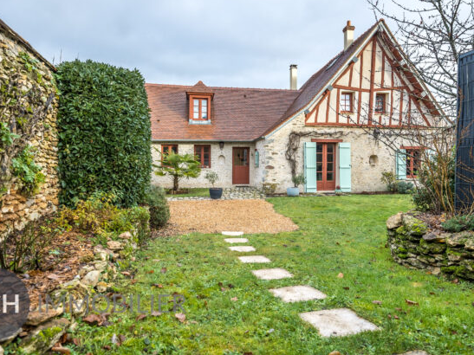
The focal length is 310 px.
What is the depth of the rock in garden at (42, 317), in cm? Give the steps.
Edges: (25, 321), (63, 309)
Physical size ≈ 25.8 cm
Apparent size = √((63 - 25)² + (321 - 309)²) = 40 px
Depth = focal length × physical size / apparent size = 310 × 25.8 / 40 = 199.9 cm
